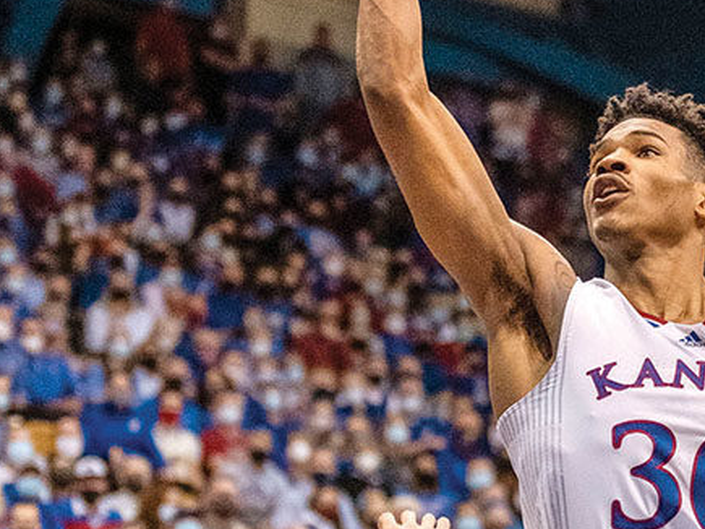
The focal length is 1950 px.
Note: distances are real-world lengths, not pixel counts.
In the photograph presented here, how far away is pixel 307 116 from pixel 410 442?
4449 mm

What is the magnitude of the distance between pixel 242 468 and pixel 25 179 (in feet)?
10.7

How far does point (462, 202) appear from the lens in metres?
3.47

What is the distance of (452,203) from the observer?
347 cm

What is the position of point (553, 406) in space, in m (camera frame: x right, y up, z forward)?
(0.35, -0.25, 3.35)

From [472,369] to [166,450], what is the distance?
339cm

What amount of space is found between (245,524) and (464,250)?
21.8 feet

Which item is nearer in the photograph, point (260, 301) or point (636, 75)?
point (260, 301)

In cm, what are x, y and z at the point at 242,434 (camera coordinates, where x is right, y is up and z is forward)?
(-59, -91, 1061)

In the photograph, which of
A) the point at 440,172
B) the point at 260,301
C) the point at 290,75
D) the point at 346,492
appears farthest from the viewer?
the point at 290,75

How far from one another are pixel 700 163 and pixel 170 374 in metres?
7.10

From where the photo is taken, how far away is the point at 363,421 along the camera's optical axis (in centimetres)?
1138

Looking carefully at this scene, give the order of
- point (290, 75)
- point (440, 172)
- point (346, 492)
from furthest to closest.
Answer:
point (290, 75)
point (346, 492)
point (440, 172)

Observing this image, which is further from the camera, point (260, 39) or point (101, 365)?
point (260, 39)

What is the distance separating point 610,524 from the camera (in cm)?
324

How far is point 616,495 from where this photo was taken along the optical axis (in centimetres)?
324

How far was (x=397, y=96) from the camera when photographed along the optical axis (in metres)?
3.55

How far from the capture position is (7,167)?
12.6 m

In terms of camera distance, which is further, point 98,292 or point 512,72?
point 512,72

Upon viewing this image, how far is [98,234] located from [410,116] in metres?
9.05

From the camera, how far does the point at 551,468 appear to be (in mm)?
3302

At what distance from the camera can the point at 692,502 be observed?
10.6ft

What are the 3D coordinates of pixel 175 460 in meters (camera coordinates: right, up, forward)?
(-0.90, -1.00, 10.18)
